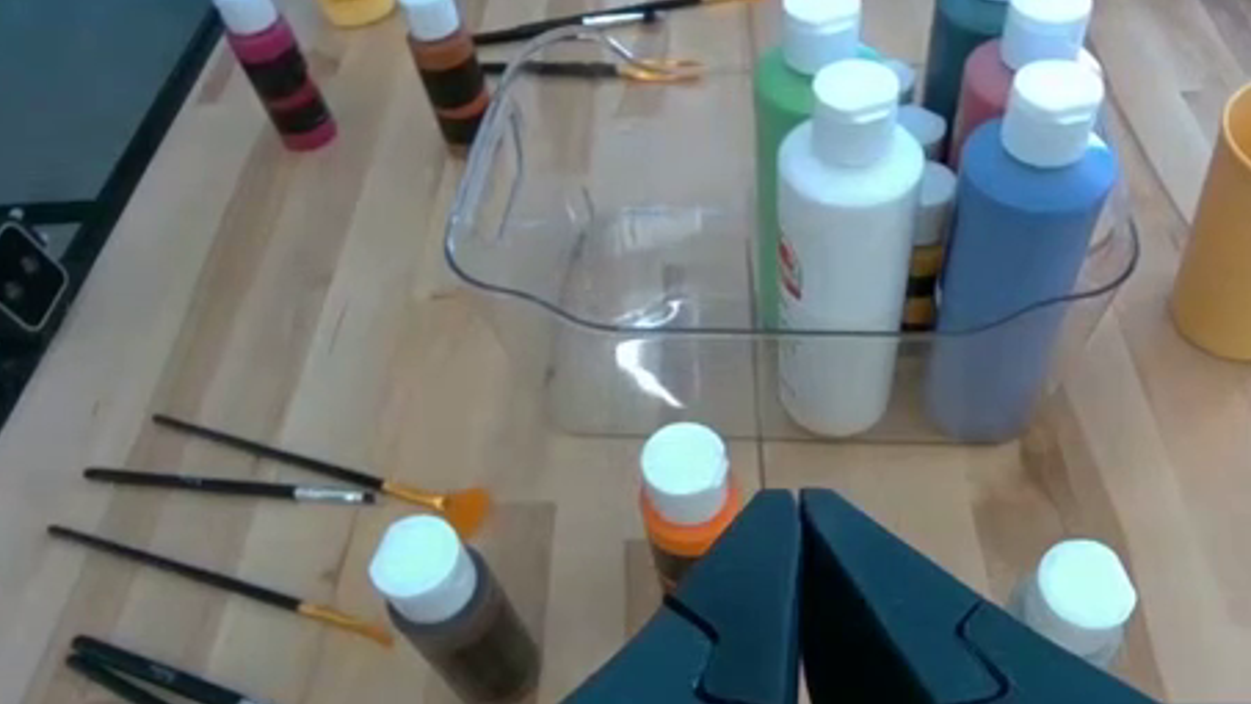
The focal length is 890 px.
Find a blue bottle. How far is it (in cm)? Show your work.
Position in the image: (1036, 167)
Endpoints: (954, 228), (1079, 272)
Apparent size = √((1079 - 954)² + (272 - 228)²) = 133 px
Actual size ≈ 4.4 cm
Depth = focal length · actual size / apparent size = 890 · 4.4 / 133 = 29.4 cm
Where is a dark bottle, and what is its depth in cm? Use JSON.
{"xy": [451, 611], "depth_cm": 26.7}
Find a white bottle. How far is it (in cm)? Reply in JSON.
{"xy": [851, 155], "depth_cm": 28.0}
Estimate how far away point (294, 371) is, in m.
0.44
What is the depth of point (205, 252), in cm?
49.1
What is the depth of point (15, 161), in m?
1.88
